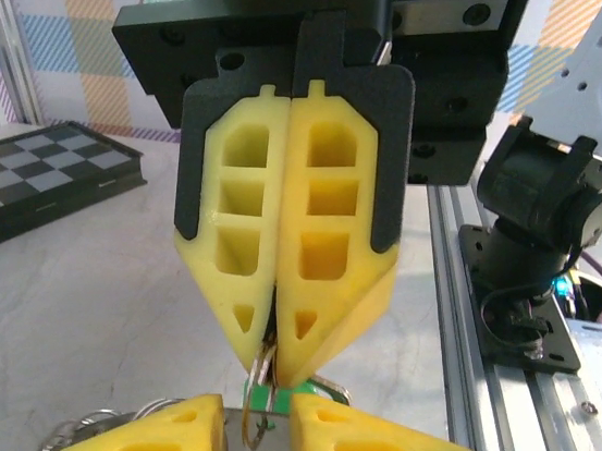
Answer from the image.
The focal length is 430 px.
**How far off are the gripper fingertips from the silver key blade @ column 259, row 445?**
1.1 centimeters.

